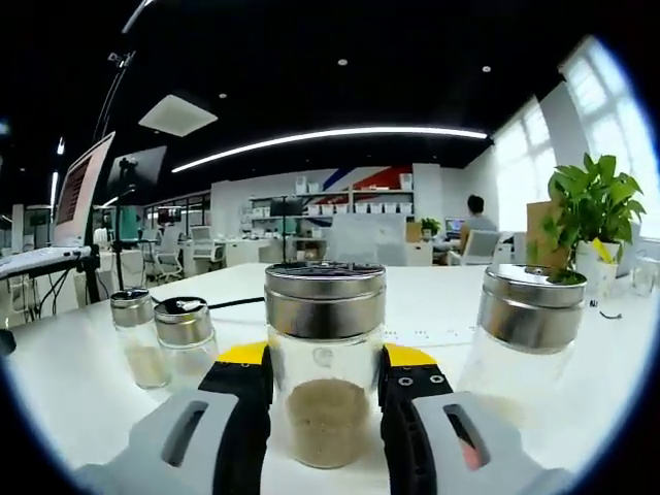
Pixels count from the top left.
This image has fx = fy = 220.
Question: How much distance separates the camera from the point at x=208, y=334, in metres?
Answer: Roughly 0.129 m

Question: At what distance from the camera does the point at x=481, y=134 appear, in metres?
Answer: Roughly 2.724 m

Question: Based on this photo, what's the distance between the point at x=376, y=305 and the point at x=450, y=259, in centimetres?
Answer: Roughly 258.5 cm

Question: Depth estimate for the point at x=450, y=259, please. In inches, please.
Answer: Roughly 88.6 in

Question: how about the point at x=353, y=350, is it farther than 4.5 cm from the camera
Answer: Yes

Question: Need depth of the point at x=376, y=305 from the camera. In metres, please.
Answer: Roughly 0.084 m

